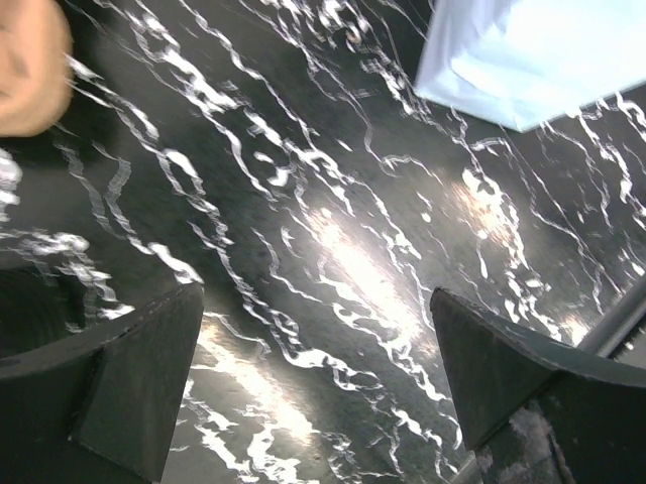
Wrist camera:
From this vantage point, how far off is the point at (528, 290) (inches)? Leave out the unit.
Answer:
14.6
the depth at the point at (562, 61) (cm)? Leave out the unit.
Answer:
24.9
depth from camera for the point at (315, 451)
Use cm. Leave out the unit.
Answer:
32.9
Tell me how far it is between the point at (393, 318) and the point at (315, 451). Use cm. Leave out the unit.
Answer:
13.0
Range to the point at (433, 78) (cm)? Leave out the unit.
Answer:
31.5
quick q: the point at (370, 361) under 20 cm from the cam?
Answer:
No
